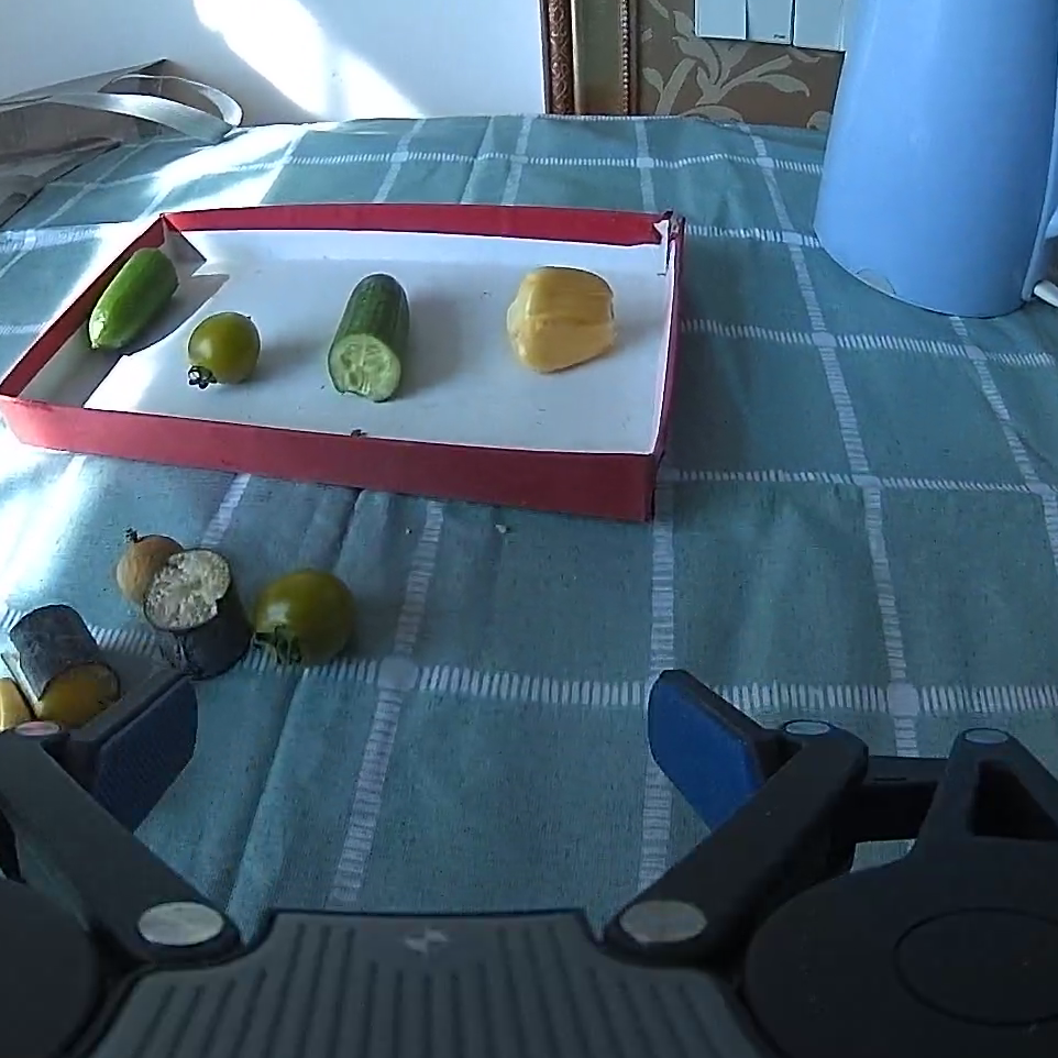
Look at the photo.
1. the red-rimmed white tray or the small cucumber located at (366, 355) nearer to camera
The red-rimmed white tray, I think.
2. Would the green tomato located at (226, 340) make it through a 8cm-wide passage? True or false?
True
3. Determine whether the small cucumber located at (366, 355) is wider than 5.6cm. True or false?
False
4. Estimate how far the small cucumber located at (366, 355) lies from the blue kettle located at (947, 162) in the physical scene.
Approximately 32.0cm.
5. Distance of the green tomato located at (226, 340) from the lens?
Approximately 37.7cm.
